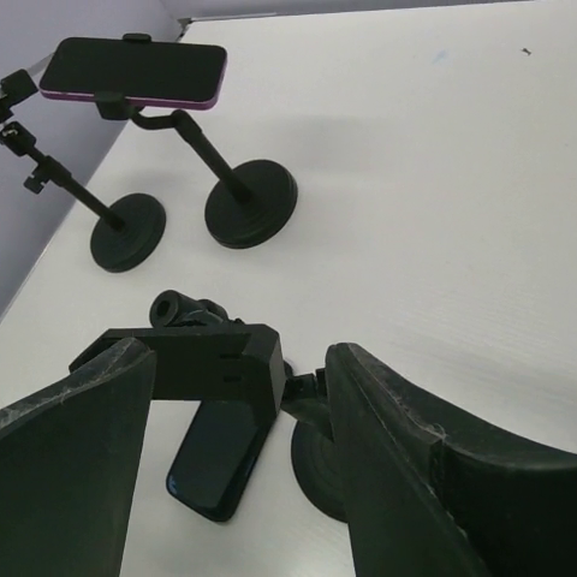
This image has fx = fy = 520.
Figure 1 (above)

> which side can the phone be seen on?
Left.
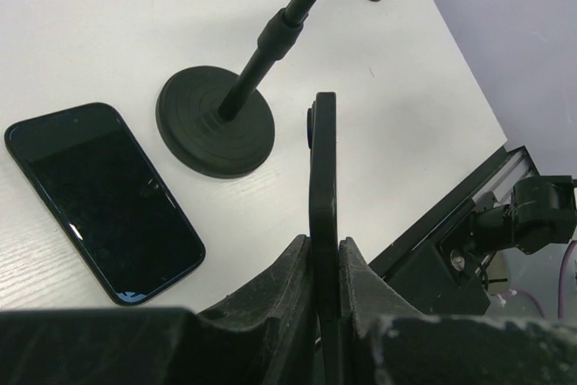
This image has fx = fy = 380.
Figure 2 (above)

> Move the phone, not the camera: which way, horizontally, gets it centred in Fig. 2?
Right.
